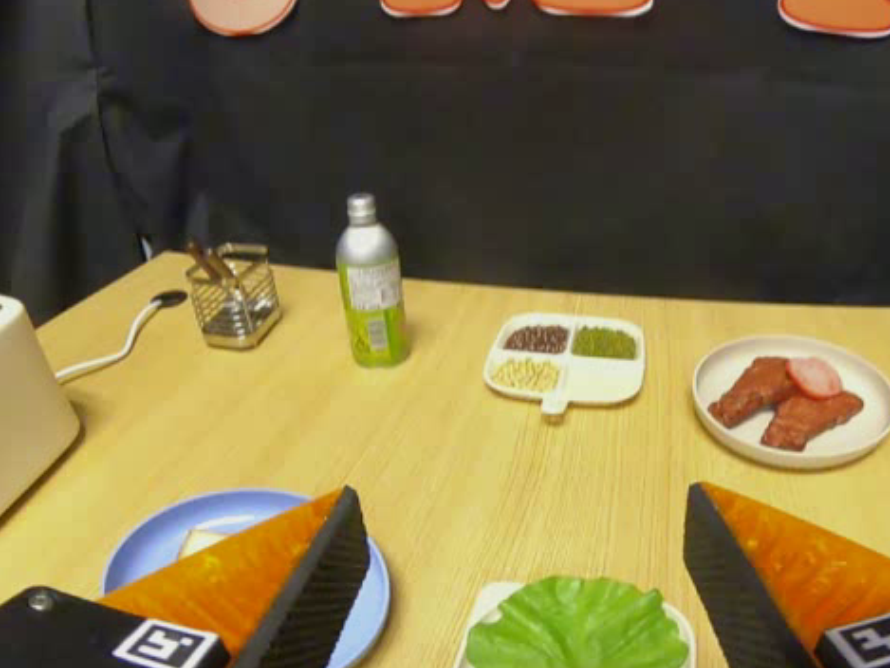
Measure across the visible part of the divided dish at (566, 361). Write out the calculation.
Actual span ≈ 16.6 cm
Edge pixels: (484, 364), (646, 364)
Span in the image = 646 − 484 = 162 px
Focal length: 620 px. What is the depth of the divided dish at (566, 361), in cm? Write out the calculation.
Distance = focal length × actual span ÷ span in the image = 620 × 16.6 ÷ 162 = 63.5 cm
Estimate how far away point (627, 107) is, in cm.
77.7
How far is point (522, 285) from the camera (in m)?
0.928
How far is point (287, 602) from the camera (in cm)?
8.6
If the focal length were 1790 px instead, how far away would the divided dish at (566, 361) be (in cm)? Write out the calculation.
Distance = focal length × actual span ÷ span in the image = 1790 × 16.6 ÷ 162 = 183.4 cm
